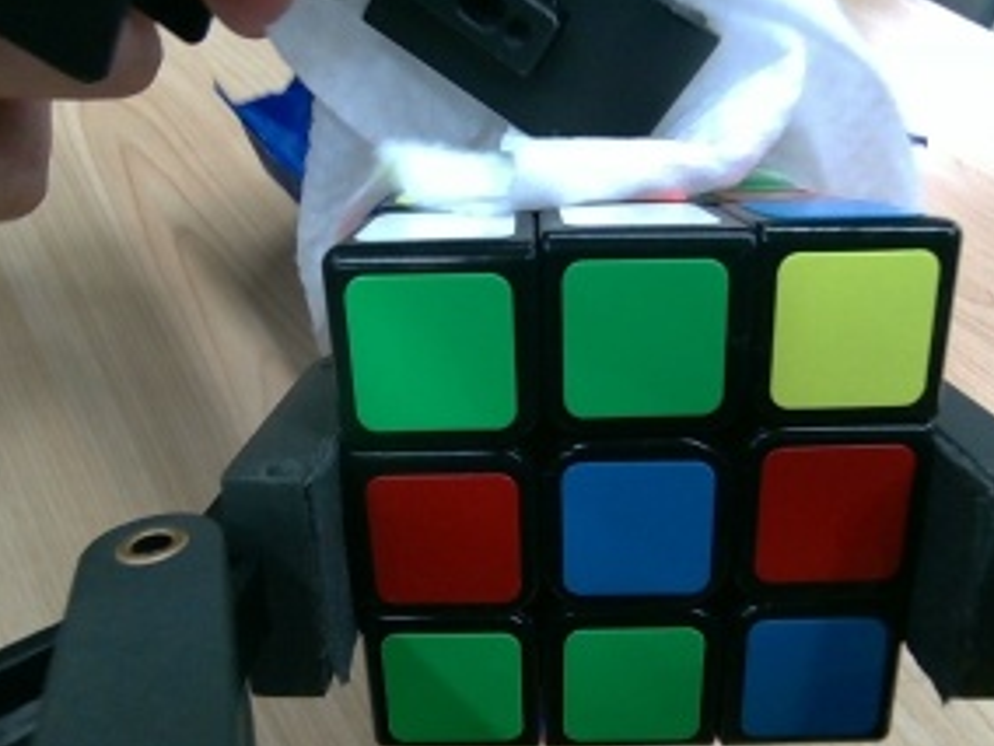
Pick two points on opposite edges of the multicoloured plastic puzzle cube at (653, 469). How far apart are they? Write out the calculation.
Actual size: about 5.8 cm
Opposite edges: (345, 475), (926, 464)
Apparent size = sqrt((926 - 345)^2 + (475 - 464)^2) = 581 px
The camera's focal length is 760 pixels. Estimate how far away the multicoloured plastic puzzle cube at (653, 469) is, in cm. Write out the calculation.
Distance from the camera = focal length * actual size / apparent size = 760 * 5.8 / 581 = 7.6 cm
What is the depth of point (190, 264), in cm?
21.9
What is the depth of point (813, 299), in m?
0.071
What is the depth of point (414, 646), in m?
0.080
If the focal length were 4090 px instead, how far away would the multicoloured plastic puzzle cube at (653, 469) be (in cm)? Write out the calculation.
Distance from the camera = focal length * actual size / apparent size = 4090 * 5.8 / 581 = 40.8 cm
